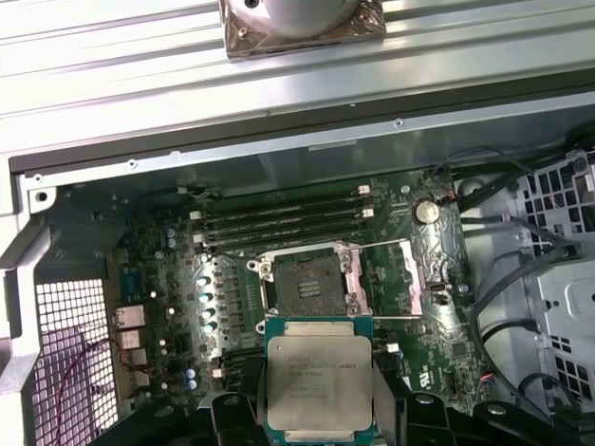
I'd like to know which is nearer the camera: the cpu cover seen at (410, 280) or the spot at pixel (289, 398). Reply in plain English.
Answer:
Pretty sure it's the spot at pixel (289, 398).
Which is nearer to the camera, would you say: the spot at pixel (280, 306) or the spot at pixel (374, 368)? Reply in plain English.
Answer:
I'd say the spot at pixel (374, 368).
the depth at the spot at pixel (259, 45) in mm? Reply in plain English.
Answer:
Somewhere near 366 mm.
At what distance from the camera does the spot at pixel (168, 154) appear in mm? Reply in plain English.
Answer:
About 193 mm from the camera.
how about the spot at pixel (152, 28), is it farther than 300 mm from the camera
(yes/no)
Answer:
Yes.
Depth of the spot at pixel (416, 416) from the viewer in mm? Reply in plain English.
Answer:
It's about 102 mm away.
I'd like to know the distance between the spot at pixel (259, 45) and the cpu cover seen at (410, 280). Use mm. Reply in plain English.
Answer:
Best guess: 264 mm.
